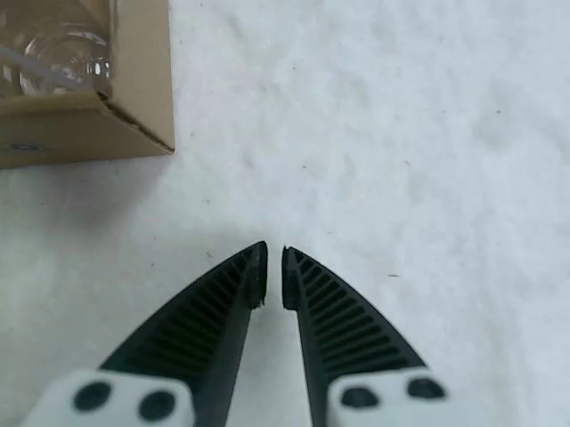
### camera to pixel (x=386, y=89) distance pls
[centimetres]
approximately 18.0 centimetres

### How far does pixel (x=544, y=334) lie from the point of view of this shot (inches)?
approximately 6.5 inches

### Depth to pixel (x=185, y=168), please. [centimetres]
approximately 17.5 centimetres

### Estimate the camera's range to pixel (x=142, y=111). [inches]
approximately 5.2 inches

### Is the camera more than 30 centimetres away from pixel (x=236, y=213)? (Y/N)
N

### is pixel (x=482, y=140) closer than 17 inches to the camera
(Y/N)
Y

